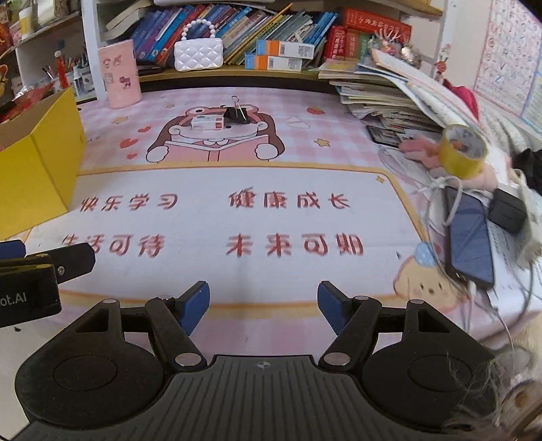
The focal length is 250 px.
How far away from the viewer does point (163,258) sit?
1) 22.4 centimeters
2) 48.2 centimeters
1
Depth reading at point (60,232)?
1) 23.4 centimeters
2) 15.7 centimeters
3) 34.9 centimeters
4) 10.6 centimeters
1
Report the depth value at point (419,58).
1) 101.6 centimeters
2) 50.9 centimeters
2
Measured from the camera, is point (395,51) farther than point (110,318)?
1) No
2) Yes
2
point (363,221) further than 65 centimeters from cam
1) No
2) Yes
1
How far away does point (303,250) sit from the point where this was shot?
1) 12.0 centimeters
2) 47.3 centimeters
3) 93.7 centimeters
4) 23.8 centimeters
4
